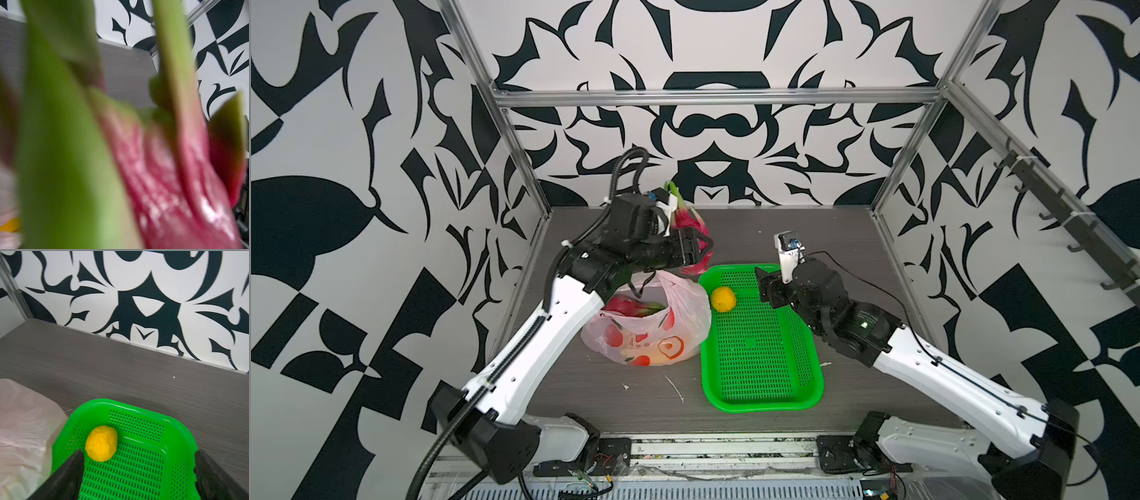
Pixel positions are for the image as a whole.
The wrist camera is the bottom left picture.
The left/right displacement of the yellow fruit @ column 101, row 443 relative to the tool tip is 7.7 cm left.
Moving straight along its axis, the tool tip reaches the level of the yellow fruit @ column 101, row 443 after 13.9 cm.
